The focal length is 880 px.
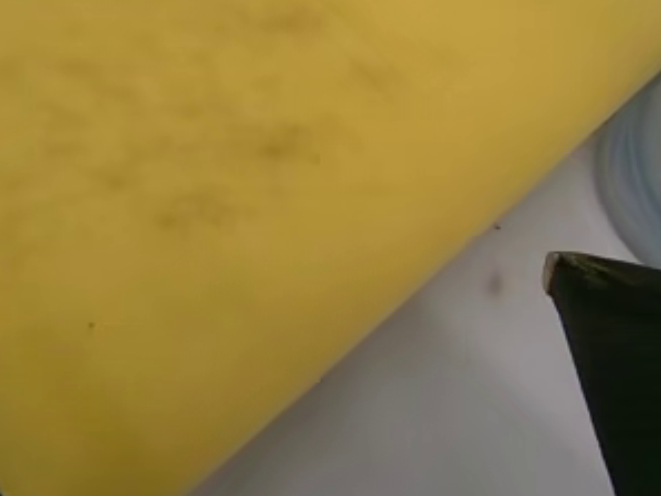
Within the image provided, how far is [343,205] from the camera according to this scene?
0.180m

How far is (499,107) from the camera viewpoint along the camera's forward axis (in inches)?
7.56

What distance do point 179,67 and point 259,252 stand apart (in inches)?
1.61

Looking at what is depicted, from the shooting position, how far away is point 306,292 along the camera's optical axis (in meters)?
0.175

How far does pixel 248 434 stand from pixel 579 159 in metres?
0.094

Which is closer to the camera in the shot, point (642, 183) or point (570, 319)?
point (570, 319)

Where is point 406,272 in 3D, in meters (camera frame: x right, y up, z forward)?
(0.015, -0.005, 0.182)

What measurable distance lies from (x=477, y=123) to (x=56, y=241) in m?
0.091

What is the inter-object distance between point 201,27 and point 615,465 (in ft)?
0.383

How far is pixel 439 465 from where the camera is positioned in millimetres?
187

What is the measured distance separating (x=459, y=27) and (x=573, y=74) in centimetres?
2.7

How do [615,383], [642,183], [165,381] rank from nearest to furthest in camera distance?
[615,383], [165,381], [642,183]

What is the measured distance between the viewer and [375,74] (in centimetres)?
18.5

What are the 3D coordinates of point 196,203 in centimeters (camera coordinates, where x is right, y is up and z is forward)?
(-2.6, 0.9, 17.1)

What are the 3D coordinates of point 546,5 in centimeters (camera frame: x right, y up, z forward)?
(4.7, 5.3, 19.7)

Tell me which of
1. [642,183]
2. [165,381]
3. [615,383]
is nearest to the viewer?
[615,383]

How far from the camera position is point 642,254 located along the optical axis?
0.200 metres

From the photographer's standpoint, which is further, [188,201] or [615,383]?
[188,201]

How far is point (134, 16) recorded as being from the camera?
0.566 ft

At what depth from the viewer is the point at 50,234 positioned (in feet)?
0.531

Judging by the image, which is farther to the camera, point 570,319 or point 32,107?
point 32,107

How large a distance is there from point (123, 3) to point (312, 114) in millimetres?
45

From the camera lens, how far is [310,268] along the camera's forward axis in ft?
0.577
